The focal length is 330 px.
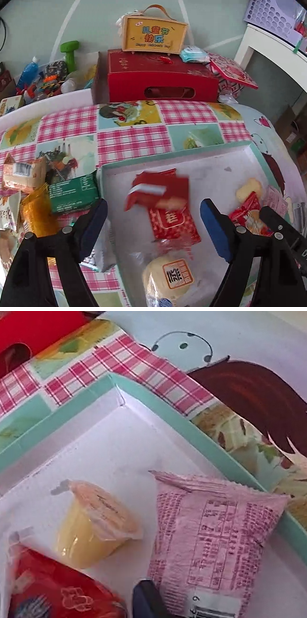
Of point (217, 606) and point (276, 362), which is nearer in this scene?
point (217, 606)

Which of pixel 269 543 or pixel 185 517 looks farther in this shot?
pixel 269 543

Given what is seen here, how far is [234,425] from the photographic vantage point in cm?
20.6

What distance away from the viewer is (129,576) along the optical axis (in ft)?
0.551

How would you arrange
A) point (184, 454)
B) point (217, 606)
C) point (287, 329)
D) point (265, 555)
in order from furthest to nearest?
point (287, 329), point (184, 454), point (265, 555), point (217, 606)

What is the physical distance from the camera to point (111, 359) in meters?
0.281

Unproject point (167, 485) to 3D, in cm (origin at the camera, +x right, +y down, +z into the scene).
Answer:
(0.7, 1.0, 15.2)

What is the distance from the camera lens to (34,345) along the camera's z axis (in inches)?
15.41

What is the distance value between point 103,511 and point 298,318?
0.241m

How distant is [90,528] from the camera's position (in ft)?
0.484

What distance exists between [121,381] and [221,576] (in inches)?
6.16

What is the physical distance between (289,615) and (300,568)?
2.2 cm

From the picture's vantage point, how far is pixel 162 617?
0.092 meters

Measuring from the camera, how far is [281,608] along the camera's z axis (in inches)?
5.42

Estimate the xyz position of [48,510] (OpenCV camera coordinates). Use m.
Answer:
(-0.070, 0.031, 0.209)

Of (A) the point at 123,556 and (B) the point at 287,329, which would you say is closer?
(A) the point at 123,556

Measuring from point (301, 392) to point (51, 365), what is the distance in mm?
220

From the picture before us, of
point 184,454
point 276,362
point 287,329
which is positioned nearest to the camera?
point 184,454

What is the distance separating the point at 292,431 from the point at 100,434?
135 mm

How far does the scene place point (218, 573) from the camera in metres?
0.116

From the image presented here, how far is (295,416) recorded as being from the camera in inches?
7.67

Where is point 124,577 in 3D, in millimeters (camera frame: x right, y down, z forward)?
(-14, 60, 168)

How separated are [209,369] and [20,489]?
0.168m
